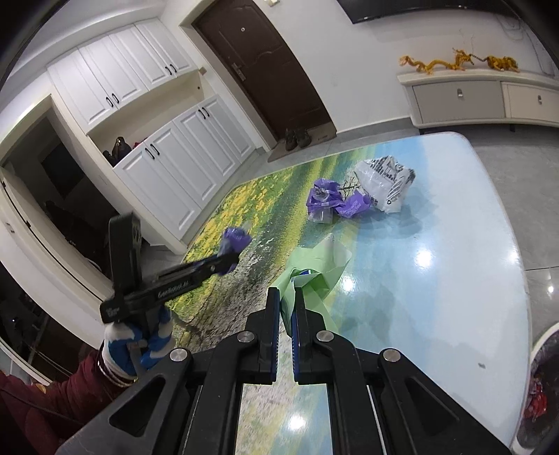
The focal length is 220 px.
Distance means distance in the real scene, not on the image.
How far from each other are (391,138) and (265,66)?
1568 millimetres

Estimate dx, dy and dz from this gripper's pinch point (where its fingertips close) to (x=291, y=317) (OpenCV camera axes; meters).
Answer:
(0.002, 0.002, -0.029)

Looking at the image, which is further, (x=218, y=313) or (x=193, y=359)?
(x=218, y=313)

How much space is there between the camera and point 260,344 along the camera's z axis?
0.259ft

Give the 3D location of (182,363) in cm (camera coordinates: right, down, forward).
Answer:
(-3.5, 4.4, 6.0)

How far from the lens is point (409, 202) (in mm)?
230

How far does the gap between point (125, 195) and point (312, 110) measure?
1966mm

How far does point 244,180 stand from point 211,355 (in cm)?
217.6

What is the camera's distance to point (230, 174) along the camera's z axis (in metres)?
2.149

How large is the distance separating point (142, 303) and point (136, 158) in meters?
1.726

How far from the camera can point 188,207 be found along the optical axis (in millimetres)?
1769

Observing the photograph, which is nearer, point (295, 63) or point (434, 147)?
point (434, 147)

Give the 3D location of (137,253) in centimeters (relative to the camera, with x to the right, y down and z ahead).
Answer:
(-16.7, 1.7, 20.4)

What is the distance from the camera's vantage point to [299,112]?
6.838 feet

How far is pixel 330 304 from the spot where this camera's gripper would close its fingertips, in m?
0.092

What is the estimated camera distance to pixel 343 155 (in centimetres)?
38.9

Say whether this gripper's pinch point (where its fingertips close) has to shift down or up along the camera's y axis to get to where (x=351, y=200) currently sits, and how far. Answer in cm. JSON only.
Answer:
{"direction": "up", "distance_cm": 8.1}

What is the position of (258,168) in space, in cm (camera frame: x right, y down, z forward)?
(-26.4, -71.4, 213.0)

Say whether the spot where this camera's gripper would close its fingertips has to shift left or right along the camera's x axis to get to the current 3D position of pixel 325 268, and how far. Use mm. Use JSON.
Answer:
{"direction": "right", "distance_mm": 26}

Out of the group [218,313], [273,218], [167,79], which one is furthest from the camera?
[167,79]

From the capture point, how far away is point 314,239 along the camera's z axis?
28.2cm

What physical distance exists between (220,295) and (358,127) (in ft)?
5.190

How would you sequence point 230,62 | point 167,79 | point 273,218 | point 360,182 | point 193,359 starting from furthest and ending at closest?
point 230,62 > point 167,79 > point 273,218 > point 360,182 > point 193,359

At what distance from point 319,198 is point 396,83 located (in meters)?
1.391

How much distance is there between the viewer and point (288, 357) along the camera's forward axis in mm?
186

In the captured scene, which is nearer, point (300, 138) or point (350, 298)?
point (350, 298)

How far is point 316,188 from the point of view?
27.2 cm
